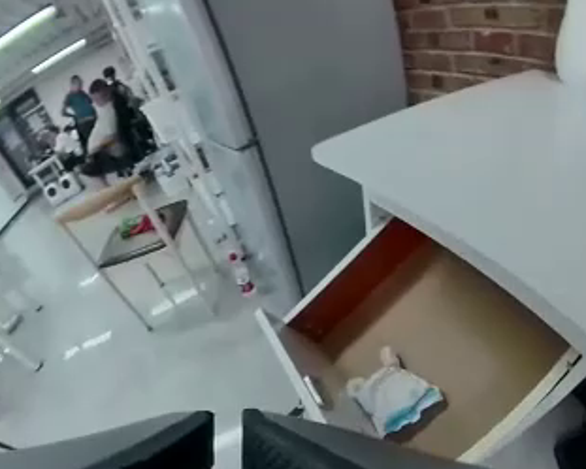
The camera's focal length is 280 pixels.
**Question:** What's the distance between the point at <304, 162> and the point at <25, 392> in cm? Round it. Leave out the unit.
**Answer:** 191

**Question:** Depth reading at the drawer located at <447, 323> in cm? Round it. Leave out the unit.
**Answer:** 42

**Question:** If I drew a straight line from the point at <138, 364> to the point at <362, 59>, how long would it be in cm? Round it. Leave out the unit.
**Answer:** 148

